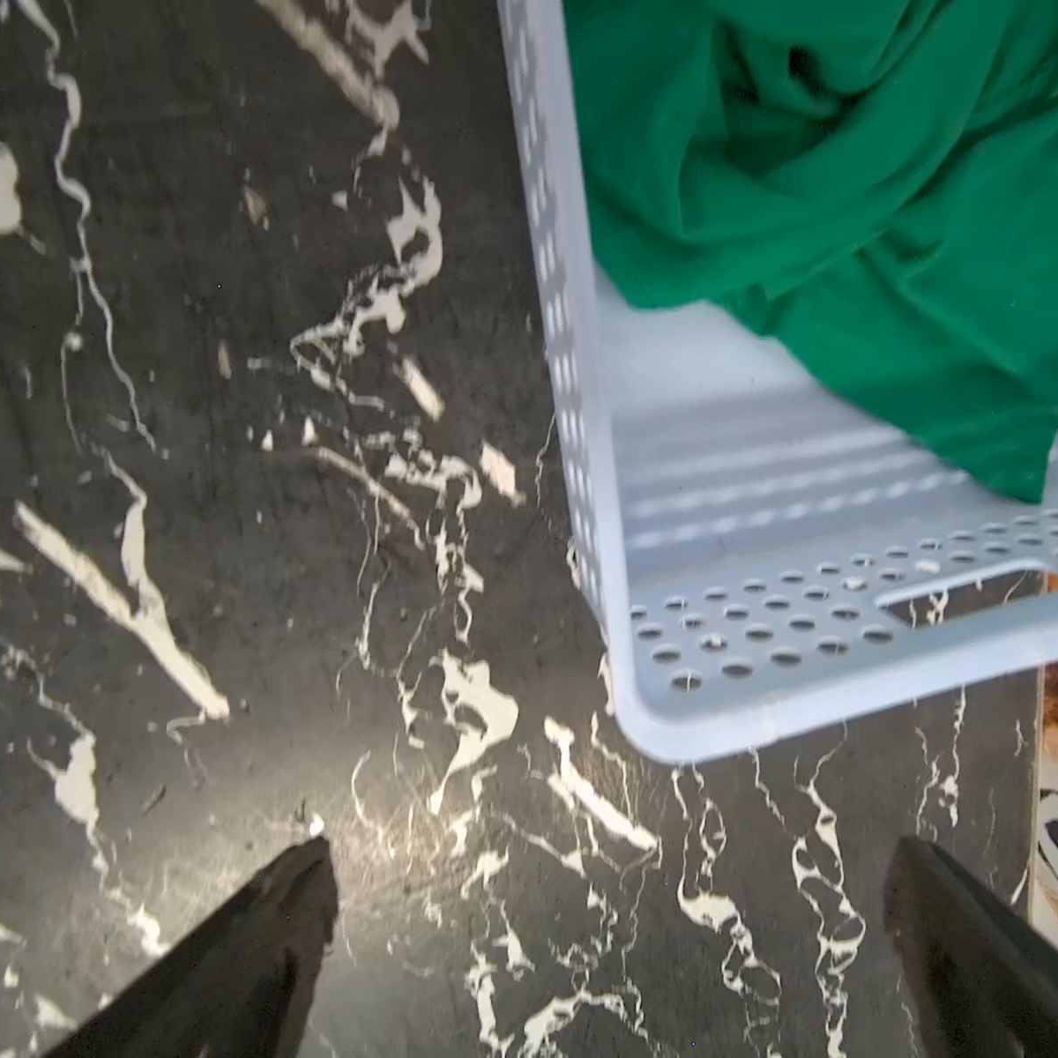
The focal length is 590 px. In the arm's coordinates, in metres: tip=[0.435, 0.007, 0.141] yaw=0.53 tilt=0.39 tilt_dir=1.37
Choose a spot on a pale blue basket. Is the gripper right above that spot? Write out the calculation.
Pale blue basket: at (763, 632)
Going straight down, the gripper lands at: (525, 622)
Gap right in the image ~ 0.068 m
Gap up in the image ~ 0.007 m
Image right, in the arm's axes = (cos(yaw), sin(yaw)) = (cos(0.53), sin(0.53)) = (0.863, 0.506)
Image up, in the arm's axes = (-sin(yaw), cos(yaw)) = (-0.506, 0.863)
Move = gap right * image right + gap up * image up = 0.068 * (0.863, 0.506) + 0.007 * (-0.506, 0.863) = (0.055, 0.040) m
Target = tip + move = (0.435, 0.007) + (0.055, 0.040) = (0.490, 0.047) m
Distance to move = sqrt(0.055**2 + 0.040**2) = 0.068 m
Lined up (within 0.02 m)? 0.068 >= 0.02, so no
